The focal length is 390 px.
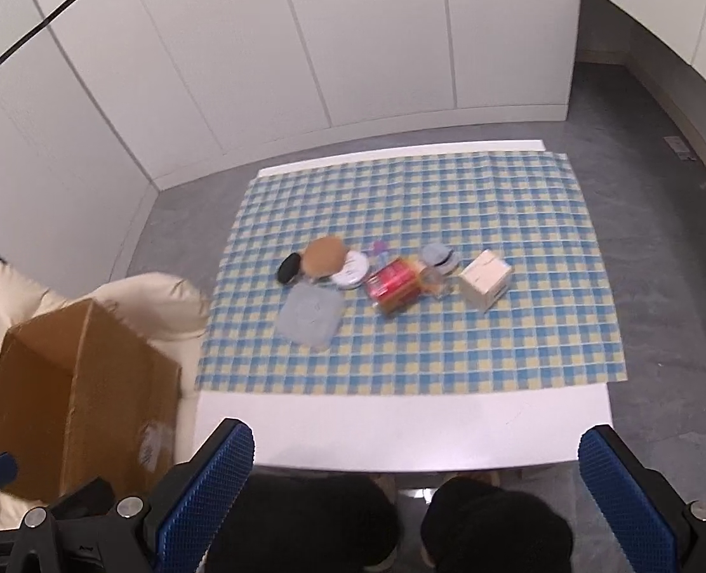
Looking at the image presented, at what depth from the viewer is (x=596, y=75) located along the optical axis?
4.662ft

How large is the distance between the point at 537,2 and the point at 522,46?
0.178 metres

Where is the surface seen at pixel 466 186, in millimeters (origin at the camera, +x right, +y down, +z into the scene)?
(178, -164, 598)

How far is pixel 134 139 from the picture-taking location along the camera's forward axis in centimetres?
140.9

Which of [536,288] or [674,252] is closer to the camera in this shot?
[536,288]

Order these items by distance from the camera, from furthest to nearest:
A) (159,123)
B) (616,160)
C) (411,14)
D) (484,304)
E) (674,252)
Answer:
(159,123) → (616,160) → (411,14) → (674,252) → (484,304)

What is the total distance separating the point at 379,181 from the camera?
65.0cm

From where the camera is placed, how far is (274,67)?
1186mm

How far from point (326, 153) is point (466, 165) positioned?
36.81 inches

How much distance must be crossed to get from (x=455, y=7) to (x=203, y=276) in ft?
3.924

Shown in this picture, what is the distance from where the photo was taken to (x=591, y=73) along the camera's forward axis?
1.430 m

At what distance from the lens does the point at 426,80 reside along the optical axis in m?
1.214

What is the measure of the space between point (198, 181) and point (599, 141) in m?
1.646

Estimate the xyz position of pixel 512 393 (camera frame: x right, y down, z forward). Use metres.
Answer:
(0.183, 0.123, 0.416)

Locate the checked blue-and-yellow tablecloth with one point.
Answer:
(444, 351)

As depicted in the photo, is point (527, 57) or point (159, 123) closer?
point (527, 57)

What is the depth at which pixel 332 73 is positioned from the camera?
1.207 metres

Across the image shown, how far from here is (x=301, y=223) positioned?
64.2cm
